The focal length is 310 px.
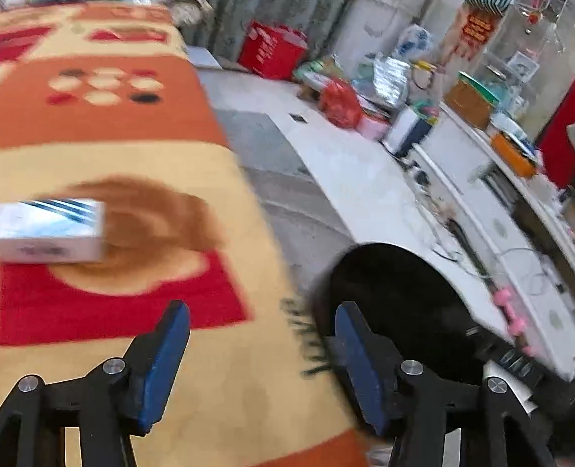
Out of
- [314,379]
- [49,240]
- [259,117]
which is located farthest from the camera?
[259,117]

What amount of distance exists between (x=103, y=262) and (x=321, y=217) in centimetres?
97.7

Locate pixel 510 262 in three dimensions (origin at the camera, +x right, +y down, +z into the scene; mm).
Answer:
(1110, 140, 1229)

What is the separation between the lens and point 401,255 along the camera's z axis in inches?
12.75

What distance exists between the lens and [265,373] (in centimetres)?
16.7

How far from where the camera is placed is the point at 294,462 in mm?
136

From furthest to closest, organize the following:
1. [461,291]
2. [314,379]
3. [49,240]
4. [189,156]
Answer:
1. [461,291]
2. [189,156]
3. [314,379]
4. [49,240]

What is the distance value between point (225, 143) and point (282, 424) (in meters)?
0.268

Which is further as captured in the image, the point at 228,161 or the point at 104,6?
the point at 104,6

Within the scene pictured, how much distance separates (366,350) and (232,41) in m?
2.231

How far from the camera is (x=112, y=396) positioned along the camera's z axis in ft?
0.199

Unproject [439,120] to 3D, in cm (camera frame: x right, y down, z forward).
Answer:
(87.2, -63.7, 151.9)

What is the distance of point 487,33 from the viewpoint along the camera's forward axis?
136.4cm

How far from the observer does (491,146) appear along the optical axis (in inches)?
49.36

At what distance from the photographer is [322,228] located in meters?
1.073

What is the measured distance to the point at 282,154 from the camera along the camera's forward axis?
50.99 inches

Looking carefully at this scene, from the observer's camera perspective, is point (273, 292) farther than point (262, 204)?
No

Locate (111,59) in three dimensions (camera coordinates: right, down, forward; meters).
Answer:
(-0.260, -0.267, 0.357)

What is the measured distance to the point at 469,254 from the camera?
4.581 feet

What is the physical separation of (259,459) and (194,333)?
0.268 feet

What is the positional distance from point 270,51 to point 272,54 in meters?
0.032

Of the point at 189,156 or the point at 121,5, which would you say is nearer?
the point at 189,156

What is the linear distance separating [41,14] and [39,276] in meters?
0.849
